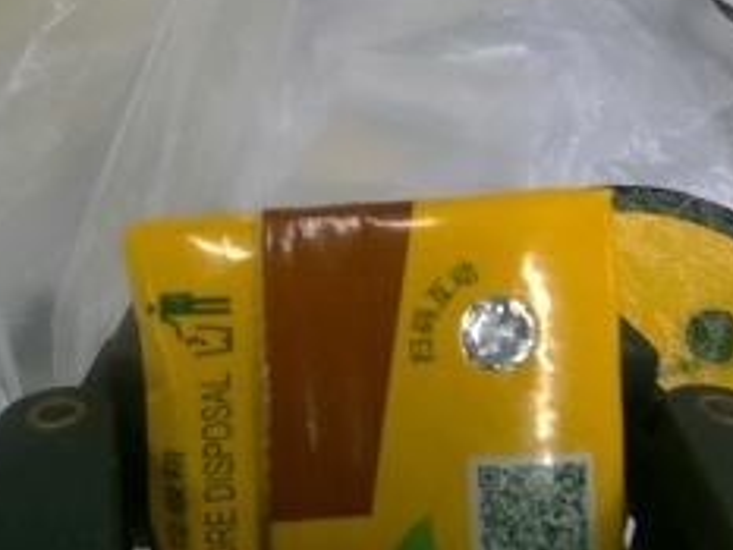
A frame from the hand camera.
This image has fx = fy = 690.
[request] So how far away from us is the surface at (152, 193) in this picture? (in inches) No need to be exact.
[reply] It's 6 inches away.
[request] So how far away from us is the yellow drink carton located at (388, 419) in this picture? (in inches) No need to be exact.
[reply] It's 3 inches away.
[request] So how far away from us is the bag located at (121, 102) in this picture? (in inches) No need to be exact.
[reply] It's 6 inches away.
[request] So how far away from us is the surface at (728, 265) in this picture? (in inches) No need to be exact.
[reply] It's 6 inches away.
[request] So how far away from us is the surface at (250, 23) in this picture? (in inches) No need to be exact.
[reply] It's 6 inches away.
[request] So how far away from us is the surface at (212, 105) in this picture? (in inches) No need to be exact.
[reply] It's 6 inches away.
